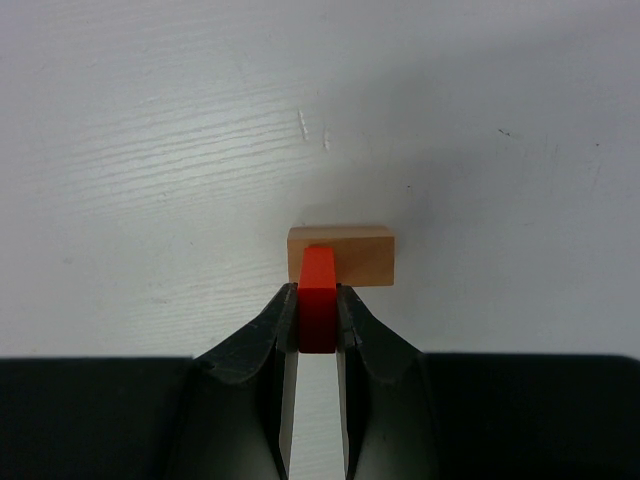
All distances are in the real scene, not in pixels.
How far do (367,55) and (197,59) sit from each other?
79 mm

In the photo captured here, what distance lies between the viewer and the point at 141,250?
0.676ft

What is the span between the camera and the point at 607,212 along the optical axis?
20.1 cm

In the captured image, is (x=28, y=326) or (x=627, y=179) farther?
(x=28, y=326)

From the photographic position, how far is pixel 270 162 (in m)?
0.195

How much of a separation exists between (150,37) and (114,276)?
121 mm

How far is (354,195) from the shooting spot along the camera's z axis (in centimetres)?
19.9

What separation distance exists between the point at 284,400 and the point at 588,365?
71 mm

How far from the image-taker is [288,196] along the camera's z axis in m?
0.199

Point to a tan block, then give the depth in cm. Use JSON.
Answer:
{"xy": [352, 255], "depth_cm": 17.9}

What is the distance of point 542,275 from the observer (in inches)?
8.26

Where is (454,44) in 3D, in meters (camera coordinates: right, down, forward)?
(0.064, -0.090, 0.181)

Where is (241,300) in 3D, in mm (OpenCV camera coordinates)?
(-40, 34, 213)

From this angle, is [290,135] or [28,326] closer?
[290,135]

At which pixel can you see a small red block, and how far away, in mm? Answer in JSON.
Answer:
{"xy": [318, 275], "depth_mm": 142}

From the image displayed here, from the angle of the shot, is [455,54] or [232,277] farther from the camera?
[232,277]

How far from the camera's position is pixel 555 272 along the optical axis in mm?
209

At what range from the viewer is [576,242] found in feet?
0.673

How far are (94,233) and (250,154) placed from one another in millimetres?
92
